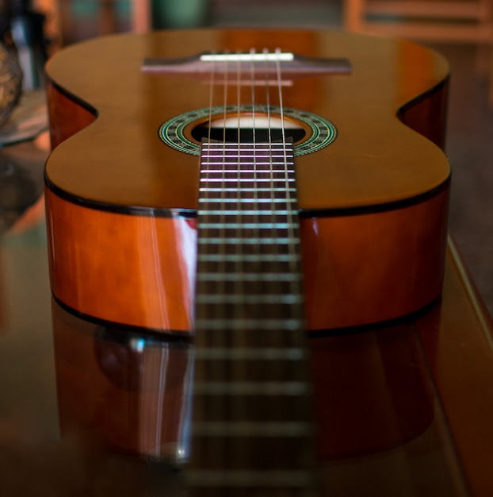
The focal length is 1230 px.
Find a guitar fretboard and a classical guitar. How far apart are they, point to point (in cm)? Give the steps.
Guitar fretboard: at (250, 329), depth: about 66.0 cm
Classical guitar: at (246, 214), depth: about 76.0 cm
Offset in the image plane: about 6.4 cm
Depth offset = 76.0 - 66.0 = 10.0 cm
Total distance = sqrt(offset in the image plane^2 + depth offset^2) = sqrt(6.4^2 + 10.0^2) = 11.9 cm
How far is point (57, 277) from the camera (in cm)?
81.5
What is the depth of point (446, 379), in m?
0.759
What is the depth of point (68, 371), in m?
0.780
